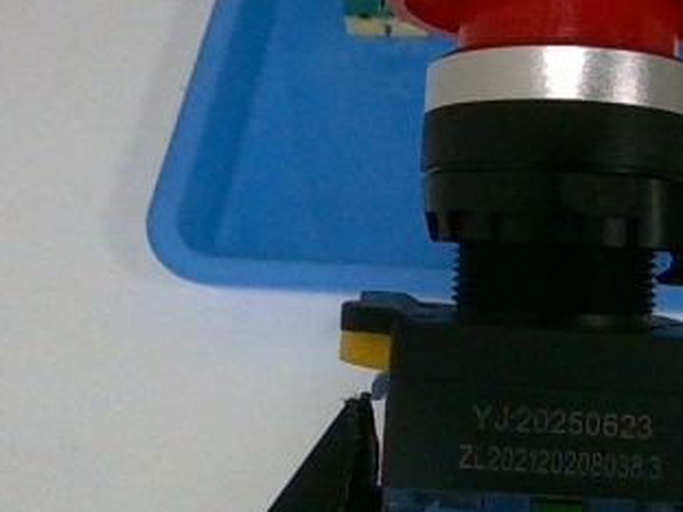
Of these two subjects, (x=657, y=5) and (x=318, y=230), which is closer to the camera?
(x=657, y=5)

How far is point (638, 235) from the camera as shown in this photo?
76 millimetres

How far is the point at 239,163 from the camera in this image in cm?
43.3

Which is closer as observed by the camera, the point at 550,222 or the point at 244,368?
the point at 550,222

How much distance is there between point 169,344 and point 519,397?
1.094 feet

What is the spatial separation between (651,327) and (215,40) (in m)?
0.389

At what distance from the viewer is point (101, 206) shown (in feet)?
1.429

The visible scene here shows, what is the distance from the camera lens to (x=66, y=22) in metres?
0.507

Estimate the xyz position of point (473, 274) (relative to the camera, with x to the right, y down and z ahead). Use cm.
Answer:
(1.3, 0.2, 8.2)

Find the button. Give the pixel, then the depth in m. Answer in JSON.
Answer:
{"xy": [565, 276], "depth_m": 0.078}

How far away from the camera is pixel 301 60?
18.37 inches

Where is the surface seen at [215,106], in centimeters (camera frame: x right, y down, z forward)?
(-5.9, -7.1, 42.1)

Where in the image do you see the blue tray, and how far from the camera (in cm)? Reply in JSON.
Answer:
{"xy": [290, 121], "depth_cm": 44.6}

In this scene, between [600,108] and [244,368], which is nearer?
[600,108]

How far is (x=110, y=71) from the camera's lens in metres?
0.484

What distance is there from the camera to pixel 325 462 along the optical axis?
0.084 metres

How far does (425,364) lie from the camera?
0.244 ft

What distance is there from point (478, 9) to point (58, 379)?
0.349 meters

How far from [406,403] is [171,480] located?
0.305 m
